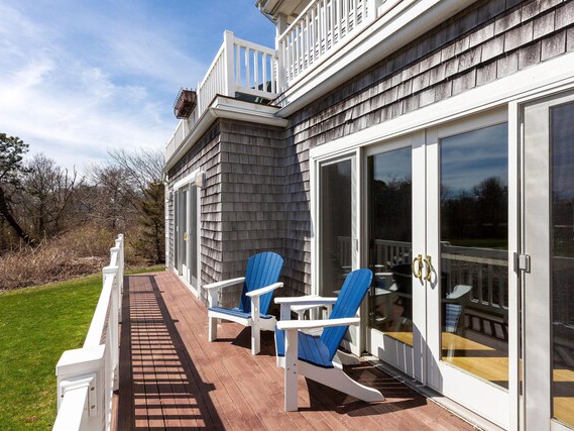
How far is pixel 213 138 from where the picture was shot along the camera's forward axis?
478 cm

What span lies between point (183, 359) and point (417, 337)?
2180 millimetres

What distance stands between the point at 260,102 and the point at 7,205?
14.5 m

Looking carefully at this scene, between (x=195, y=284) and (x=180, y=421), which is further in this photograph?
(x=195, y=284)

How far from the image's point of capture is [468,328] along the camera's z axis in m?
2.23

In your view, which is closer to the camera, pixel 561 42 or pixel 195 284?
pixel 561 42

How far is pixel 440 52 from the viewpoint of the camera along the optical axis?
2.41m

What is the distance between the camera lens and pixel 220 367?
9.99 feet

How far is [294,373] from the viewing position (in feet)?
7.53

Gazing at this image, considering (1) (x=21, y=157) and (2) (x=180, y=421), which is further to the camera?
(1) (x=21, y=157)

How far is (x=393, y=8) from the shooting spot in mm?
2656

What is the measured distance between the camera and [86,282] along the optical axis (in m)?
8.36

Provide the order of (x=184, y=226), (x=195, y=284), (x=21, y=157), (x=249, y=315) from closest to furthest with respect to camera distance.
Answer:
(x=249, y=315) < (x=195, y=284) < (x=184, y=226) < (x=21, y=157)

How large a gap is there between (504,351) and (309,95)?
3.10 m

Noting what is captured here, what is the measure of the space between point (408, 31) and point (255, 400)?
119 inches

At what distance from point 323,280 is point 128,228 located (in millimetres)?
13322

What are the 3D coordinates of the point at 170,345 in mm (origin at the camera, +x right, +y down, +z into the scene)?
(-1247, 1404, 3645)

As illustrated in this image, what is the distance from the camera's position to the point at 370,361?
304cm

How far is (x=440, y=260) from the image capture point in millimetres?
2402

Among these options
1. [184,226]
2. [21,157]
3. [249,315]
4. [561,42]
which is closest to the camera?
[561,42]

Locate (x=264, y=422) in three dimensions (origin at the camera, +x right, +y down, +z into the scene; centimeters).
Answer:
(-14, 135, 219)

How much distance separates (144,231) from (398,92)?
11047 mm

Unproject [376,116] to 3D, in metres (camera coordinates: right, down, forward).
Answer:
(0.82, -0.90, 3.01)
